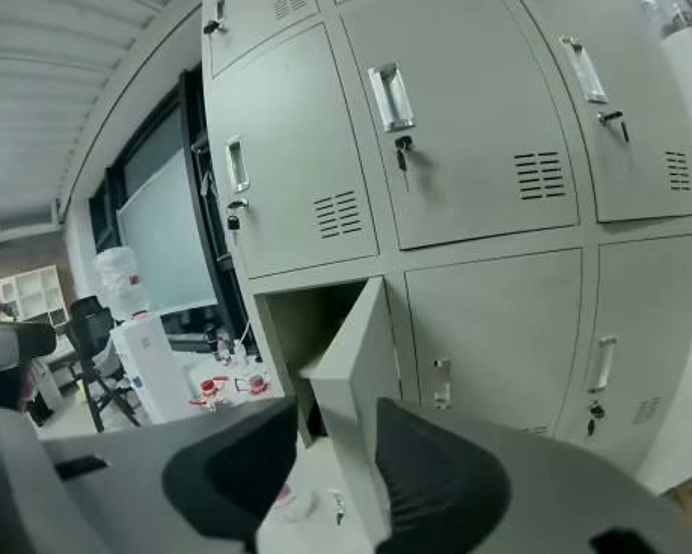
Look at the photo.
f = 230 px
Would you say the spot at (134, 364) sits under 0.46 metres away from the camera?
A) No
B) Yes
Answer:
A)
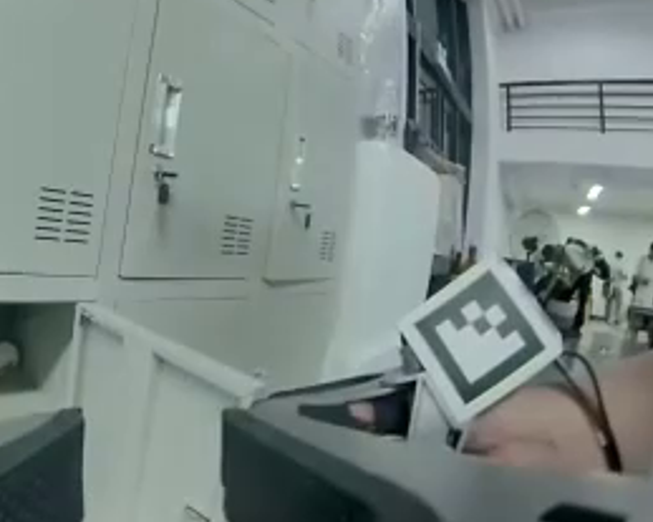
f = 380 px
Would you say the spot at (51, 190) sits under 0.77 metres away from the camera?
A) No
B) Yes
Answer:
B)
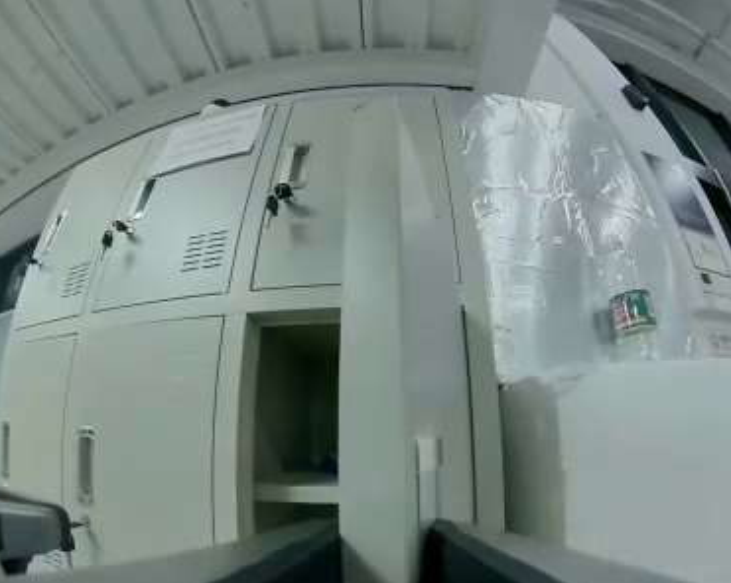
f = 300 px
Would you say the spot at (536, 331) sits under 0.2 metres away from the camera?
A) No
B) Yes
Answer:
A)
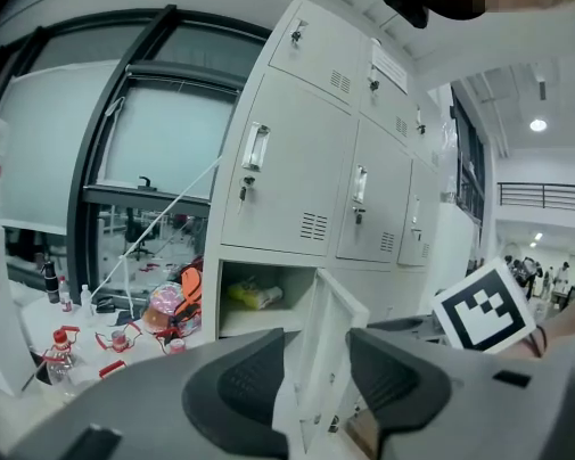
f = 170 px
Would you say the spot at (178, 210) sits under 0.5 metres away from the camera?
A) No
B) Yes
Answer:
A)
